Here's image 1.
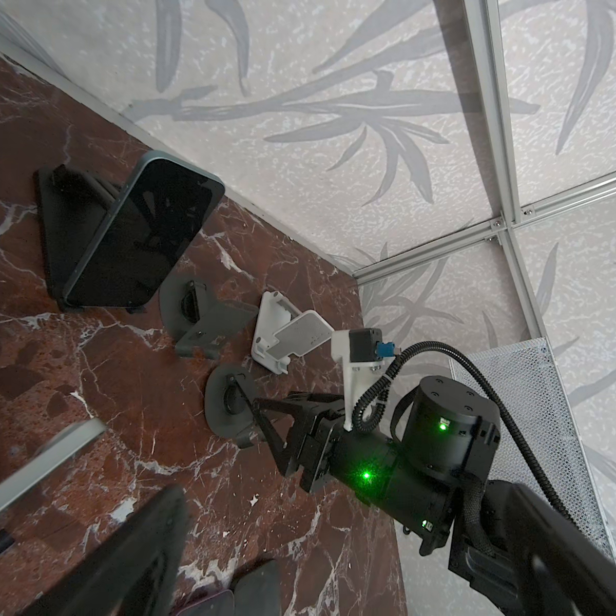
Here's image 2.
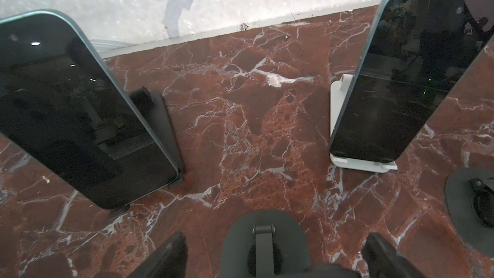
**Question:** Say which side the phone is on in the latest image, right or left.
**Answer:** Right.

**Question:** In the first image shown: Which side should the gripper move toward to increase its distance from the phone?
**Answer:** Right.

